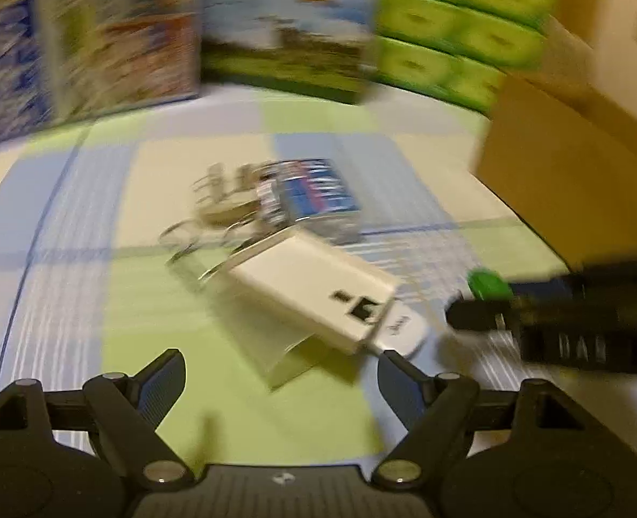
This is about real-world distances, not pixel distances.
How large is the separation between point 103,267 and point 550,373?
32.9 centimetres

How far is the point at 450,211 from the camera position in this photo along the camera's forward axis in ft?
1.218

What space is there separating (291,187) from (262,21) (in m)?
0.305

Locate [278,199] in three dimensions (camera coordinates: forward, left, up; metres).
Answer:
(0.291, 0.029, 0.044)

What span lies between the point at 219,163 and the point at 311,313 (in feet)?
0.750

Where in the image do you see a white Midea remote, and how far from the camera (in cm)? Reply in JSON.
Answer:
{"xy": [403, 335], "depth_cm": 23.8}

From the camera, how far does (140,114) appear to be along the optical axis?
1.428 feet

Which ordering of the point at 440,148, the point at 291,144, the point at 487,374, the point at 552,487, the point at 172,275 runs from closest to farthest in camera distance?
the point at 552,487 < the point at 487,374 < the point at 172,275 < the point at 291,144 < the point at 440,148

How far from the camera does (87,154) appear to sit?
14.22 inches

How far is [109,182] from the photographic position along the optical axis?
332 mm

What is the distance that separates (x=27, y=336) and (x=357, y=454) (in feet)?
0.702

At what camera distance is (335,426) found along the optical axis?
202 millimetres

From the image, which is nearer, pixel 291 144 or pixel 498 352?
pixel 498 352

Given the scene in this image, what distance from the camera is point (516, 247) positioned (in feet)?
1.131

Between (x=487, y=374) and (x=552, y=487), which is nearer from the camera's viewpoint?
(x=552, y=487)

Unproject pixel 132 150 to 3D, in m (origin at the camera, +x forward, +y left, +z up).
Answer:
(0.375, 0.192, 0.114)

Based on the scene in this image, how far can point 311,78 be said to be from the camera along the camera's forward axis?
0.508 metres

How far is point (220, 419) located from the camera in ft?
0.639
